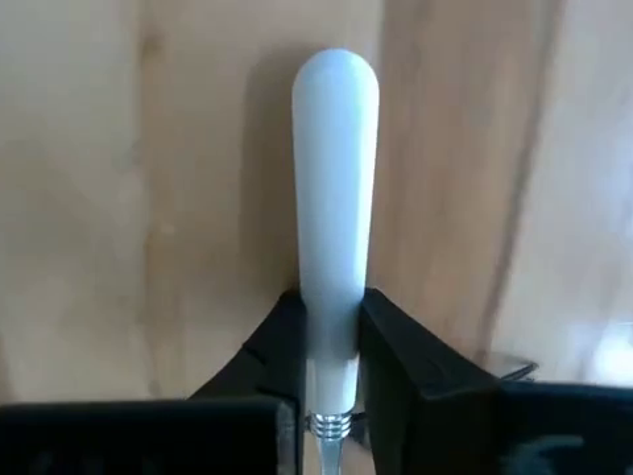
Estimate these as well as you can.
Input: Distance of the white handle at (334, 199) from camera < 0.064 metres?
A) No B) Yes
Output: A
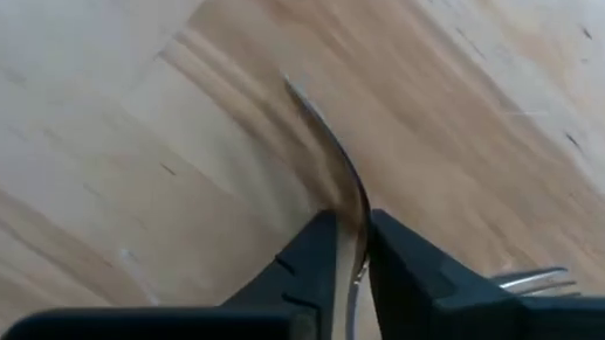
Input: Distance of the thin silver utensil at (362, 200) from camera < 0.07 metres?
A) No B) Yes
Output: A
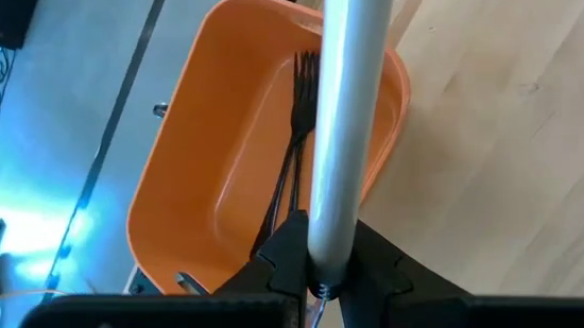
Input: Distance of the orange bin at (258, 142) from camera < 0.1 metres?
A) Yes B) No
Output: B
